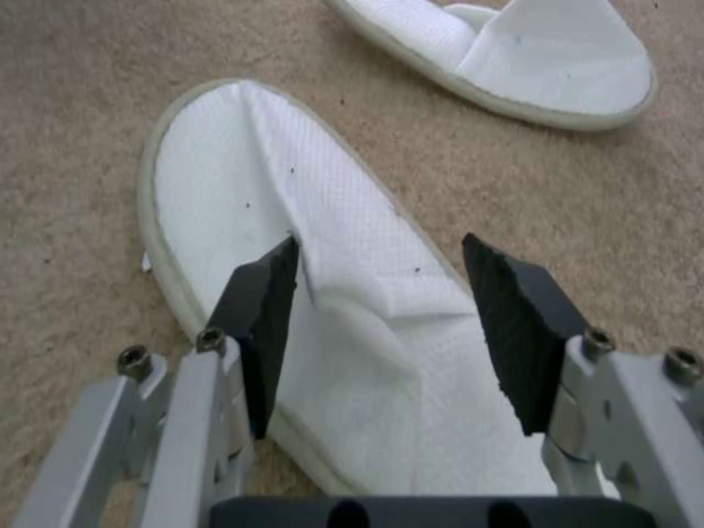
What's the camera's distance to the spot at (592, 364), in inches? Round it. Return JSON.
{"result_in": 3}
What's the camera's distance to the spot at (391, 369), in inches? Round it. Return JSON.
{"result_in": 5}
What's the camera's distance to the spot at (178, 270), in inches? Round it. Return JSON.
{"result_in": 5}
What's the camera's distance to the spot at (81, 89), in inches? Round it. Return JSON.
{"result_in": 7}
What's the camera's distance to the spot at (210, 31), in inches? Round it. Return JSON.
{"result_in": 9}
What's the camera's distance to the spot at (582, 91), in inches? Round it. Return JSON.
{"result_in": 9}
